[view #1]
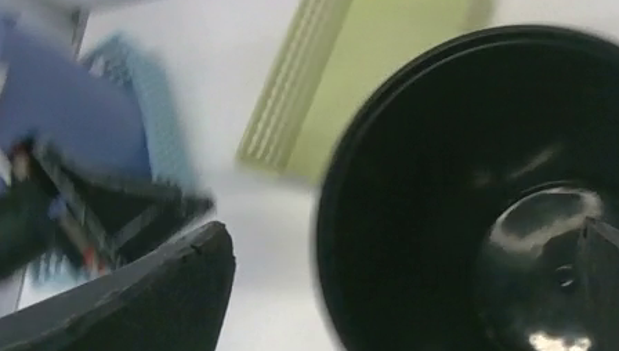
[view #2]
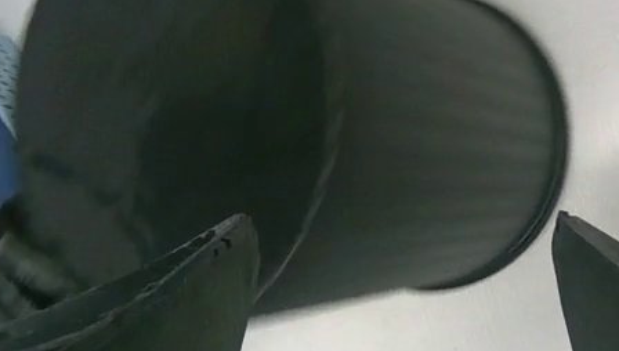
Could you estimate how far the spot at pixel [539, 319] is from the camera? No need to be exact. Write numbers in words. Forty-two centimetres.
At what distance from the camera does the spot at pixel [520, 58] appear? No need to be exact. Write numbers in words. Thirty-nine centimetres.
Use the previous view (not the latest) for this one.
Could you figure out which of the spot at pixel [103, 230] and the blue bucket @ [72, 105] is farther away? The blue bucket @ [72, 105].
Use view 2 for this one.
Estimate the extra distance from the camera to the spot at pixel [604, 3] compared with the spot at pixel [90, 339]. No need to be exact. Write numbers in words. Thirty-one centimetres.
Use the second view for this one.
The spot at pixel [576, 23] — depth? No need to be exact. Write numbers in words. Forty centimetres.
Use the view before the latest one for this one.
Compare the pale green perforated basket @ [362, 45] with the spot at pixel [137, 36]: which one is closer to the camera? The pale green perforated basket @ [362, 45].
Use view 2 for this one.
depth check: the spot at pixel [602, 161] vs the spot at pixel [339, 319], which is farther The spot at pixel [339, 319].
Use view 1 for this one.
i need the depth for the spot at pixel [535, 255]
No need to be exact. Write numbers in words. Forty-seven centimetres.
